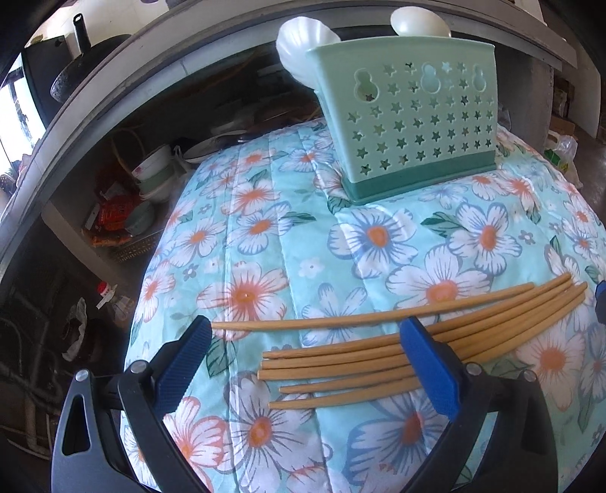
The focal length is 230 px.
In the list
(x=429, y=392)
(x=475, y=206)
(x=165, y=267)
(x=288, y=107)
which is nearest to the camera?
(x=429, y=392)

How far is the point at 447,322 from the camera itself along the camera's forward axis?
0.354ft

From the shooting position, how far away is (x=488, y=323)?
9.7 centimetres

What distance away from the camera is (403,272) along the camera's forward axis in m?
0.142

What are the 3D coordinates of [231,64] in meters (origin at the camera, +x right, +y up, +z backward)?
(-0.217, 0.579, -0.503)

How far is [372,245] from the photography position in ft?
0.533

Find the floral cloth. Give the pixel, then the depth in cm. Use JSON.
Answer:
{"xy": [265, 235], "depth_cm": 19.5}

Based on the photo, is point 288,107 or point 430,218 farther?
point 288,107

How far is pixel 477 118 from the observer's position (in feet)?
0.473

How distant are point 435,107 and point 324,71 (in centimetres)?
9.7

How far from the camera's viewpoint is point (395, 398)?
0.095m

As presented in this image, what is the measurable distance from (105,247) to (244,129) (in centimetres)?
57.4

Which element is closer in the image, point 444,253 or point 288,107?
point 444,253

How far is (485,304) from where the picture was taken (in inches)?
4.19

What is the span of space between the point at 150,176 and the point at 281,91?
469mm

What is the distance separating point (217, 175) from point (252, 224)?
0.151 metres

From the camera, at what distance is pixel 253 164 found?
298mm

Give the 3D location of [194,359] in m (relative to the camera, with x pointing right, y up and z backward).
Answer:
(-0.048, -0.046, -0.087)
